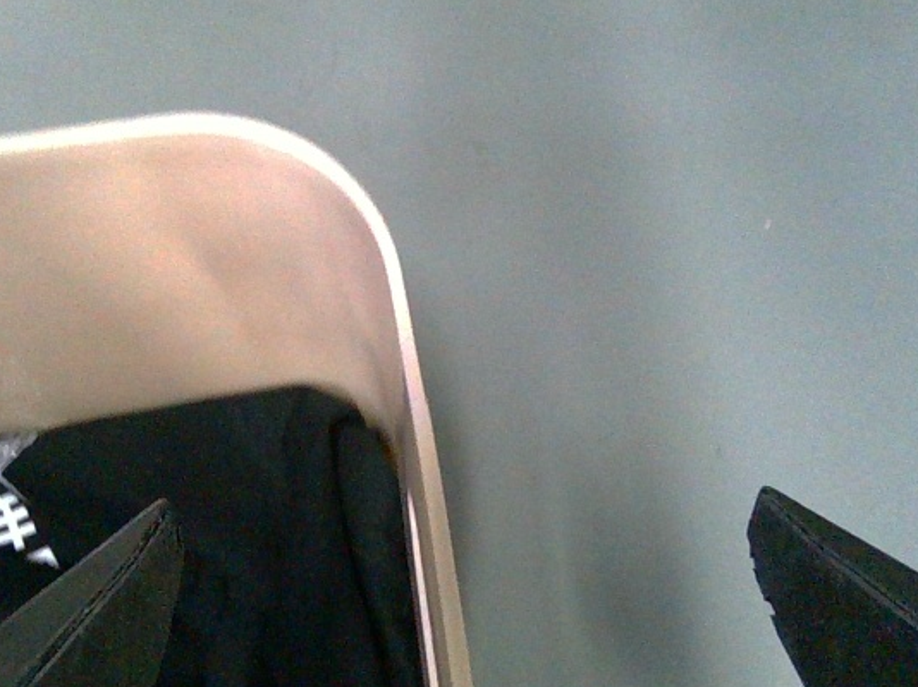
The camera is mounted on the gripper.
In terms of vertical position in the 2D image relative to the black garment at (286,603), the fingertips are further up.
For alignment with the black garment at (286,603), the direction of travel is left.
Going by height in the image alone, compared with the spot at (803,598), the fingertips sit higher.
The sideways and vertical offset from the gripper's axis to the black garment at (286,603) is 4.9cm to the left and 14.4cm down.
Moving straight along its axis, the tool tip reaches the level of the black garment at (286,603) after 10.4cm.
